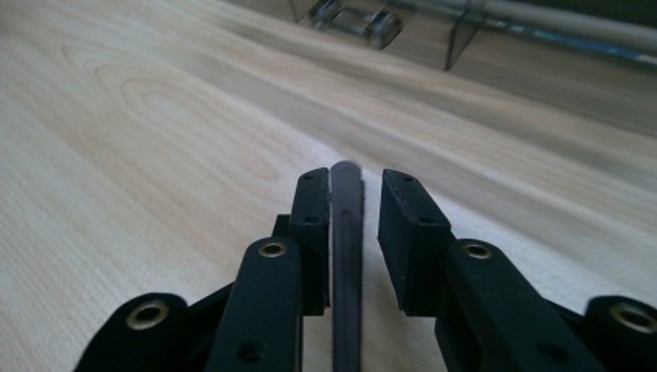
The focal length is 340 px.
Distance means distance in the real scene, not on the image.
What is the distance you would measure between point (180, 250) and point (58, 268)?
0.052 meters

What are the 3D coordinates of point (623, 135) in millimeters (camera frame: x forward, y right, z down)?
(134, 119, -20)

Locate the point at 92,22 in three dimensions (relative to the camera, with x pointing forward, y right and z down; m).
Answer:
(0.242, -0.171, -0.118)

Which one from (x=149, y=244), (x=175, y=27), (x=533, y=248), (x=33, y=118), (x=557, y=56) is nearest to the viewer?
(x=533, y=248)

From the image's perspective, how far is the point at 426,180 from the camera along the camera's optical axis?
0.135 metres

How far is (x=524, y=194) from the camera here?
0.415 feet

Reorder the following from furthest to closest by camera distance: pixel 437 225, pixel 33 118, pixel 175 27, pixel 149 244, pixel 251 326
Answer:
pixel 175 27 > pixel 33 118 > pixel 149 244 > pixel 437 225 > pixel 251 326

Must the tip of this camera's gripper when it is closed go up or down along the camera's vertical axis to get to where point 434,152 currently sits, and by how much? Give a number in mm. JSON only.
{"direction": "up", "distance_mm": 20}

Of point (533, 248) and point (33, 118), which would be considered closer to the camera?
point (533, 248)

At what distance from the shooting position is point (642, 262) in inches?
4.28

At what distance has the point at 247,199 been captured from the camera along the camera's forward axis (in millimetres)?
141

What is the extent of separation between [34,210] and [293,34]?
15.9cm

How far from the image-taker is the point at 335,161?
5.75 inches

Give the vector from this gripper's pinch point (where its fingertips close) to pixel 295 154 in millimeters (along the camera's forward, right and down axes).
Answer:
(39, -23, -21)

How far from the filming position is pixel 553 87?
15.2 centimetres

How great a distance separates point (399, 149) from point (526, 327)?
0.102 m

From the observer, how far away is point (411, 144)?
0.478 feet

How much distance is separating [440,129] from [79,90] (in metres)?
0.207

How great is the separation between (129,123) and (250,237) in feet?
0.338

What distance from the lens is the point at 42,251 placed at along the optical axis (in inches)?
5.55

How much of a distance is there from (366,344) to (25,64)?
0.278 metres

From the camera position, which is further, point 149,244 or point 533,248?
point 149,244

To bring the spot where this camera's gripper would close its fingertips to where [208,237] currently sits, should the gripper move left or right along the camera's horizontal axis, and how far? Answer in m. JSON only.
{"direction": "left", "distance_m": 0.056}

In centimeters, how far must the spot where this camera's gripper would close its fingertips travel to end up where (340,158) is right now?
3.9

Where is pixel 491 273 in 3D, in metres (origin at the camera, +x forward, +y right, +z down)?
(0.062, 0.030, 0.016)

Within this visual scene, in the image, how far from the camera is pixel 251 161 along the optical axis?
15.2cm

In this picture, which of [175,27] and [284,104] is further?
[175,27]
